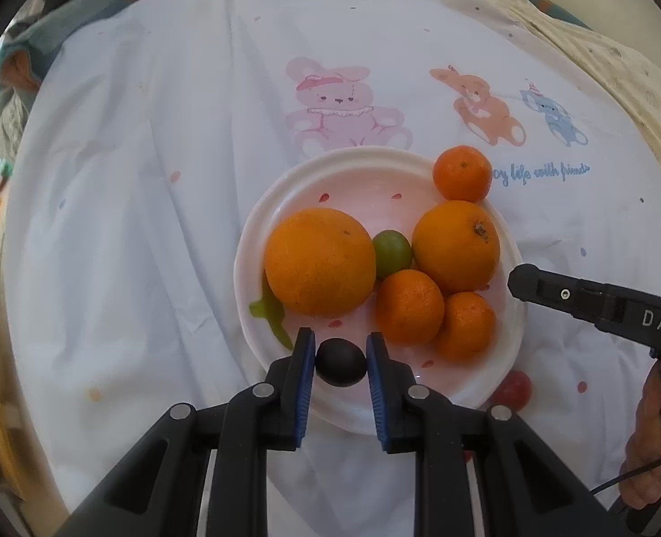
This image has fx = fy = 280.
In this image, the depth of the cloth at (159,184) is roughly 7.1 inches.
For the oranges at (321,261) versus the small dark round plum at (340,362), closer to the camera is the small dark round plum.
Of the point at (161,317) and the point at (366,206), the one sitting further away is the point at (366,206).
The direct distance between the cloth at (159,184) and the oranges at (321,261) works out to 6.0 inches.
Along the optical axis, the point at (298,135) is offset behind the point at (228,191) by 1.2 inches.
